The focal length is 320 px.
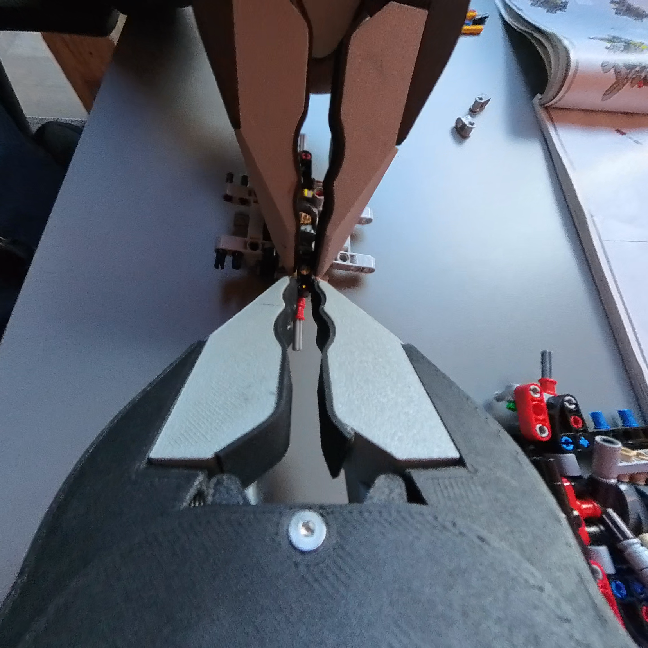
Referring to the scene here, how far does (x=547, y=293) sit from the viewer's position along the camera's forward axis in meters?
0.20

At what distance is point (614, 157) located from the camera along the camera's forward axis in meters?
0.24

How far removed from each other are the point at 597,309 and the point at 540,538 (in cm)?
19.3

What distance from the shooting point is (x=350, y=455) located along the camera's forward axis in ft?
0.23

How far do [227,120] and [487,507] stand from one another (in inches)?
10.03

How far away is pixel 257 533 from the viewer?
50 mm

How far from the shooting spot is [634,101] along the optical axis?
0.24 metres

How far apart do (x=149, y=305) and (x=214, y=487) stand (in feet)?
0.44

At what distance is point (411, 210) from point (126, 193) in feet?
0.59

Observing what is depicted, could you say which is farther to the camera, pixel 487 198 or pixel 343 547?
pixel 487 198

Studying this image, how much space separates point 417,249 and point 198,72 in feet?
0.70

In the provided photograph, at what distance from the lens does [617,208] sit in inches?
8.63

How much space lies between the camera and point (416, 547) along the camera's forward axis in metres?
0.05

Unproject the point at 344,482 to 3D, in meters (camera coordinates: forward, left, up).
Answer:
(0.147, -0.008, -0.072)

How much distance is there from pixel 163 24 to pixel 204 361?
315 mm

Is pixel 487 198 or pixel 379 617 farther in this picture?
pixel 487 198

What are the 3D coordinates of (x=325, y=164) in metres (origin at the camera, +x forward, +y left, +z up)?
(0.211, 0.000, 0.109)

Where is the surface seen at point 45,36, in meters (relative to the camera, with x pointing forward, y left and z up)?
(0.755, 0.734, 0.754)

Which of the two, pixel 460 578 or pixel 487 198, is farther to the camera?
pixel 487 198

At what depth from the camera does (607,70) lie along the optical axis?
0.745 feet

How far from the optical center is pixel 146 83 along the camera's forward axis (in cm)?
21.7
